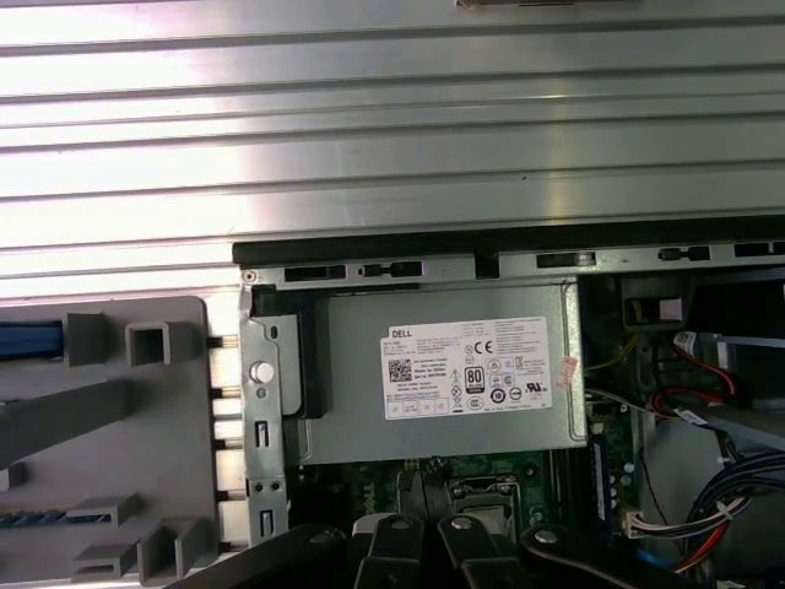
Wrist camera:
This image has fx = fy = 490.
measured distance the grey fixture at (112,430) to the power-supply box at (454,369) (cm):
29
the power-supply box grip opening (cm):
8
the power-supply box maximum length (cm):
12
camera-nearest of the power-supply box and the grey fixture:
power-supply box
